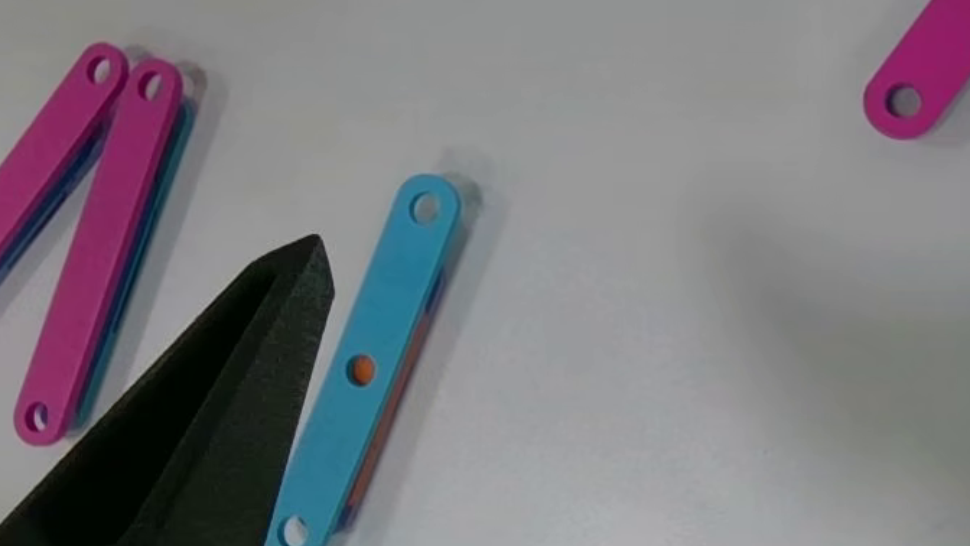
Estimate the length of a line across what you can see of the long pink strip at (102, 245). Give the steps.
Real span: about 12.8 cm
Edge pixels: (35, 444), (164, 62)
Span in the image = sqrt((164 - 35)^2 + (444 - 62)^2) = 403 px
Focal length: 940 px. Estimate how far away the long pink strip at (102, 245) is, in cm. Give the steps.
Depth = focal length * real span / span in the image = 940 * 12.8 / 403 = 29.9 cm
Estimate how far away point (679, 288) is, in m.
0.260
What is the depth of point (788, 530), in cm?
24.4
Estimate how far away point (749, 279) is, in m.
0.255
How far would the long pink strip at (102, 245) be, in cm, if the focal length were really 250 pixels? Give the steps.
Depth = focal length * real span / span in the image = 250 * 12.8 / 403 = 7.9 cm
